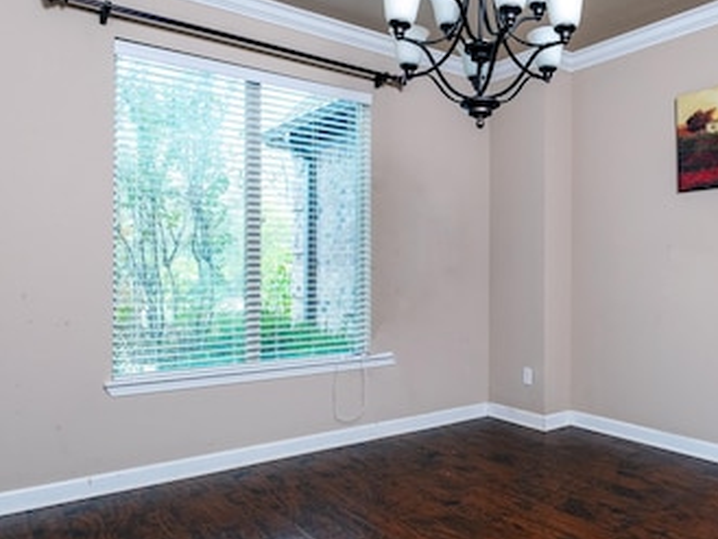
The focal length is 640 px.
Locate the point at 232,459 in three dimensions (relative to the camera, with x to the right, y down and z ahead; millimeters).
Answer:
(-676, 1073, 3848)

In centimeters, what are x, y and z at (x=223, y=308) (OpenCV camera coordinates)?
(-72, 22, 382)

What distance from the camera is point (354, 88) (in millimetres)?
4255

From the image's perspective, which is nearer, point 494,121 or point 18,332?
point 18,332

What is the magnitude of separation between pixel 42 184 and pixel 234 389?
55.5 inches

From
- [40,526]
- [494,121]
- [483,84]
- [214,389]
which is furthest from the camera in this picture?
[494,121]

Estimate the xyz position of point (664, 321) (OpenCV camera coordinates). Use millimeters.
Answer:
(1910, 328, 3741)

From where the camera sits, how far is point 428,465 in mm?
3677

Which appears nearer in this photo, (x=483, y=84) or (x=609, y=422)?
(x=483, y=84)

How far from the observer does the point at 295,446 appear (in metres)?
4.03

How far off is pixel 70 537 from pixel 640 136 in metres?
3.69

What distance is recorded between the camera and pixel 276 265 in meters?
3.97

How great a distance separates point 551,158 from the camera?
4.33 metres

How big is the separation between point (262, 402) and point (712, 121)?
310 centimetres

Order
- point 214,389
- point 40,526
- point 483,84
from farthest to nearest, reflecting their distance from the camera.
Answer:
point 214,389 → point 40,526 → point 483,84

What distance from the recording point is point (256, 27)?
12.9 feet

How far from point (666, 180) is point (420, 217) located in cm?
166

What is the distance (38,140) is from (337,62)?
1.69 m

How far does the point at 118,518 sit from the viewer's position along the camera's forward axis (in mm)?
3182

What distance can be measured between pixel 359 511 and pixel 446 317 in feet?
6.03

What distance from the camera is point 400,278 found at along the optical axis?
14.5 ft

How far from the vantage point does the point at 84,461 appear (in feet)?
11.4

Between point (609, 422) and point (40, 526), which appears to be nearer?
point (40, 526)
